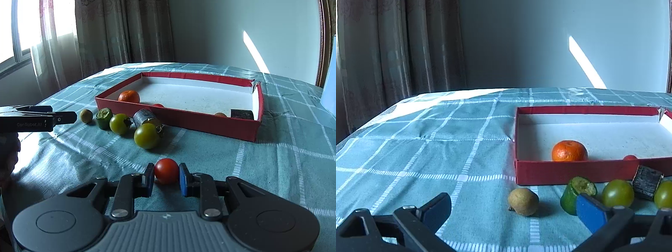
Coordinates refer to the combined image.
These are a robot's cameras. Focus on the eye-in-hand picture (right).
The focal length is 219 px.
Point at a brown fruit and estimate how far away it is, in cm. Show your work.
Pixel: (523, 201)
Edges: (517, 213), (529, 189)
Apparent size = √((529 − 517)² + (213 − 189)²) = 27 px
Real size ≈ 2.6 cm
Depth = focal length × real size / apparent size = 219 × 2.6 / 27 = 21.1 cm
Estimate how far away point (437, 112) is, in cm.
51.1
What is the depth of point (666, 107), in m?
0.51
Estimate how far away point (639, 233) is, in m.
0.08
